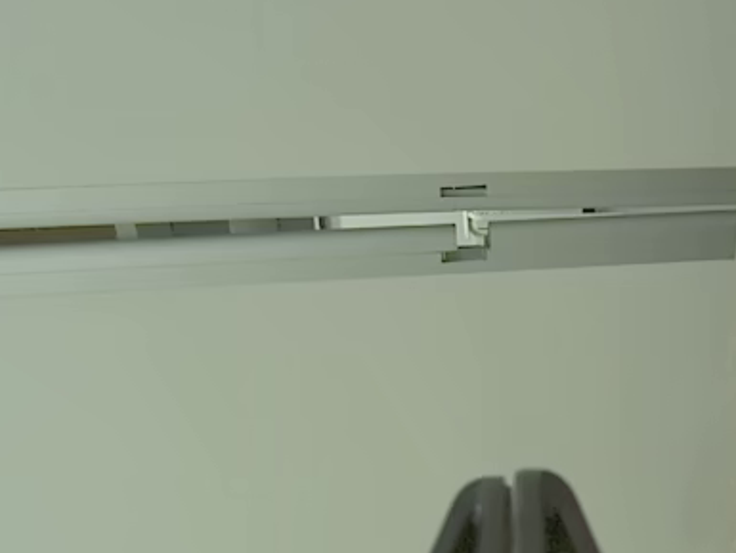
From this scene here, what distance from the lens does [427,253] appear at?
74.7 centimetres

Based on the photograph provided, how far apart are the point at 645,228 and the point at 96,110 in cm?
41.4

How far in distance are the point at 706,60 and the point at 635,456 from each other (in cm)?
34.0

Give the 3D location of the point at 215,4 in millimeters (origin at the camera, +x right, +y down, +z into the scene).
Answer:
(-101, -181, 691)

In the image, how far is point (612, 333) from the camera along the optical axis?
0.767 meters

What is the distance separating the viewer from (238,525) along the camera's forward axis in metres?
0.860

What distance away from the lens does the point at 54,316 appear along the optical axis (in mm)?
786

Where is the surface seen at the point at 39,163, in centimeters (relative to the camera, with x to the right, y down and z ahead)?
(-23.6, -7.9, 73.6)

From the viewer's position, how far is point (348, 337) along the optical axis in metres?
0.781

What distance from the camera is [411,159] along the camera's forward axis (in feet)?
2.370

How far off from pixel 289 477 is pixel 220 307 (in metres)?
0.170

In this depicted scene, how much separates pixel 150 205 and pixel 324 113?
5.85 inches

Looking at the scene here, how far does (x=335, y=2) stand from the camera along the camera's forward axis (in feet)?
2.241

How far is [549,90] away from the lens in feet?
2.279

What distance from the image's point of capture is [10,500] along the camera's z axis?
857 millimetres

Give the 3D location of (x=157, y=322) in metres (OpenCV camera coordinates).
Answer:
(-0.167, 0.039, 0.785)

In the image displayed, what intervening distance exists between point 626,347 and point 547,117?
0.668 feet
